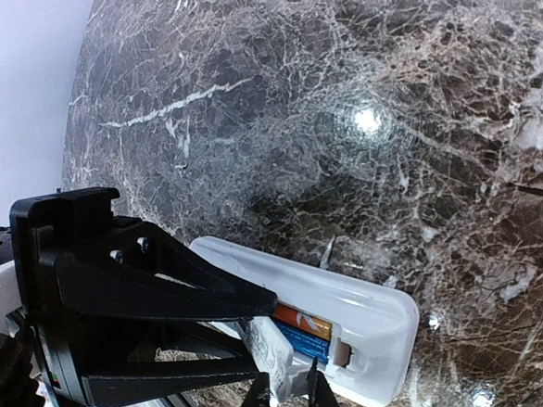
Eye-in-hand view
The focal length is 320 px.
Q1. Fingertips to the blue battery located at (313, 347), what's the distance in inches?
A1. 1.1 inches.

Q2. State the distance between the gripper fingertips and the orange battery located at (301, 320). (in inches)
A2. 1.2 inches.

